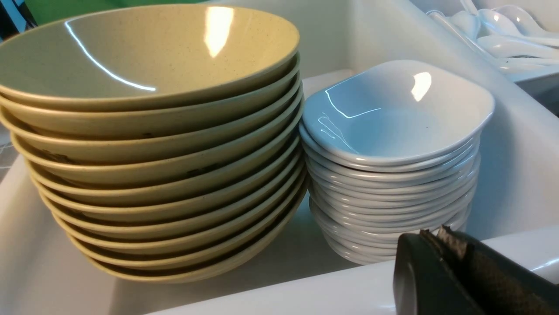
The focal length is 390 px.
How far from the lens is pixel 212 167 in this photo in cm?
21.8

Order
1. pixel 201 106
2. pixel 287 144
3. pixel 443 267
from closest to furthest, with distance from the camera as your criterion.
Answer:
pixel 443 267 < pixel 201 106 < pixel 287 144

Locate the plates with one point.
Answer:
(393, 114)

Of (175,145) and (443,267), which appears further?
(175,145)

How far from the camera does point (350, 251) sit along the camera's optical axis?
0.284m

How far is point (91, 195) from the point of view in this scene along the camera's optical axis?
0.721 feet

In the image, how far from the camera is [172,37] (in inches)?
14.60

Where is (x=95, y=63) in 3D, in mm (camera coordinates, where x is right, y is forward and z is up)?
(-158, 338, 85)

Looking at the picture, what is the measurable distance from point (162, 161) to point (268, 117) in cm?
6.7

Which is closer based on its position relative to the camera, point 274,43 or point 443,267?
point 443,267

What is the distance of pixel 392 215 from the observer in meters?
0.253

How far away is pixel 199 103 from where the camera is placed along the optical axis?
195mm

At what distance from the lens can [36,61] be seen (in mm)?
293

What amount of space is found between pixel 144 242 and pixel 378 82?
208 mm

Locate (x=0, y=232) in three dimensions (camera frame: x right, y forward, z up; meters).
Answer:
(-0.193, 0.272, -0.048)

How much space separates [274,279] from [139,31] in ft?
0.834

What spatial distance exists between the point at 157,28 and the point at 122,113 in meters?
0.216

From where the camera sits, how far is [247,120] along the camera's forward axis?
21.6 cm
